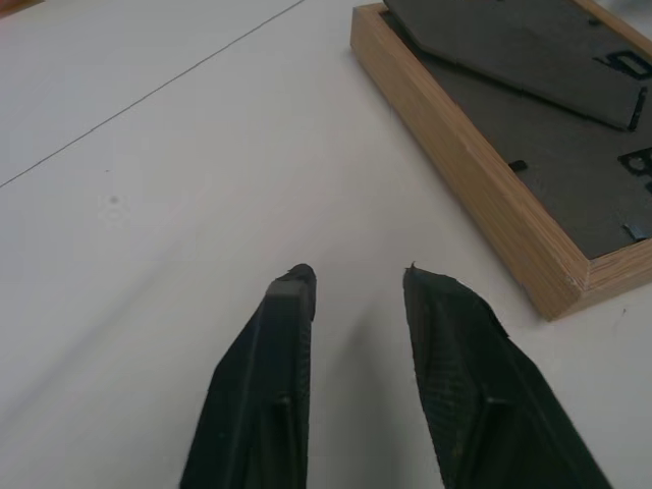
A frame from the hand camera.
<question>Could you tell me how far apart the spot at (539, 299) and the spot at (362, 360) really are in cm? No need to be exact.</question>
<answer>6</answer>
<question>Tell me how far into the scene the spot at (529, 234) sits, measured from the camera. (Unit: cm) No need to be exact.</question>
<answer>12</answer>
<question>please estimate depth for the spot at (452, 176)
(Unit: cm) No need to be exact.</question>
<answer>15</answer>
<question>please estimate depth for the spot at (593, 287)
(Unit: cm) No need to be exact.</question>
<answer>11</answer>
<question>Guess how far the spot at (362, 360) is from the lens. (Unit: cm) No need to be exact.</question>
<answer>12</answer>
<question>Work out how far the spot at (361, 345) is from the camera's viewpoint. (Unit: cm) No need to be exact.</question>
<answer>13</answer>
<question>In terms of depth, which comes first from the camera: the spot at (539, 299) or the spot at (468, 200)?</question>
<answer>spot at (539, 299)</answer>
